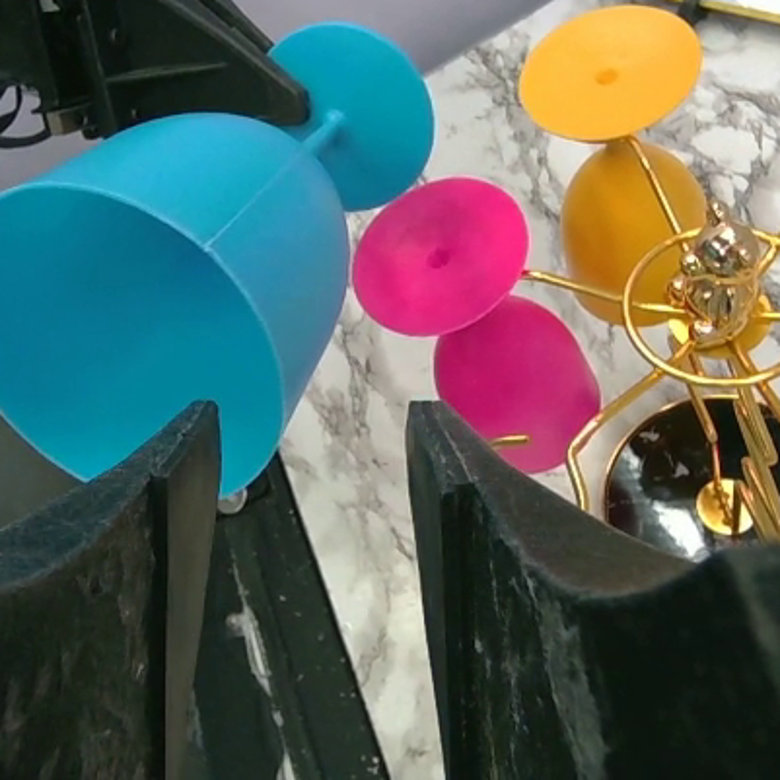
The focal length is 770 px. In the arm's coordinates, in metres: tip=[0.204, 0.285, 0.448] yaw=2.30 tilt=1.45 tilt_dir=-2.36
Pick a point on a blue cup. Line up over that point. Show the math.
Blue cup: pixel (166, 273)
Going straight down, the gripper lands at: (586, 674)
Gap right in the image ≈ -0.049 m
Gap up in the image ≈ 0.055 m
Image right, in the arm's axes = (cos(yaw), sin(yaw)) = (cos(2.30), sin(2.30)) = (-0.666, 0.746)
Image up, in the arm's axes = (-sin(yaw), cos(yaw)) = (-0.746, -0.666)
Move = gap right × image right + gap up × image up = -0.049 × (-0.666, 0.746) + 0.055 × (-0.746, -0.666) = (-0.008, -0.073) m
Target = tip + move = (0.204, 0.285) + (-0.008, -0.073) = (0.196, 0.212) m
Distance to move = √((-0.008)² + (-0.073)²) = 0.073 m
Already lined up (within 0.02 m)? 0.073 ≥ 0.02, so no
